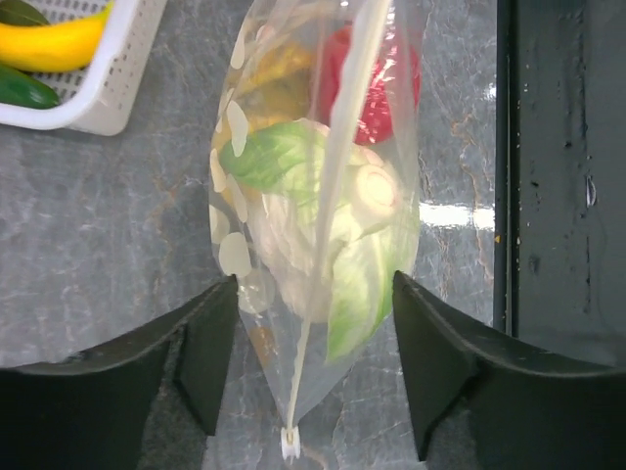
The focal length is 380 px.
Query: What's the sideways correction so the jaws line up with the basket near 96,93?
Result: I'd say 149 mm left.
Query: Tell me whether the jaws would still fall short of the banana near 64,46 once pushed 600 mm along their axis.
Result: Nope.
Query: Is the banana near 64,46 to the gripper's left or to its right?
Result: I'm going with left.
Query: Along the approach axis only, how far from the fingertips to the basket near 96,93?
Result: Approximately 158 mm.
